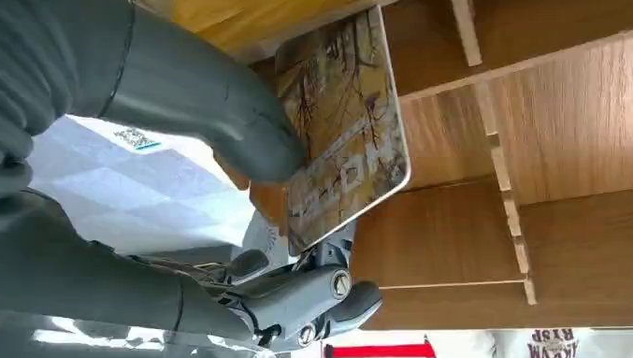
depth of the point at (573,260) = 7.6 inches
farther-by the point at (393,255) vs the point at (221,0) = 2.6 inches
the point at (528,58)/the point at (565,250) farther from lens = The point at (565,250)
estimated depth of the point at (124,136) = 10.1 inches
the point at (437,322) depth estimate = 8.3 inches
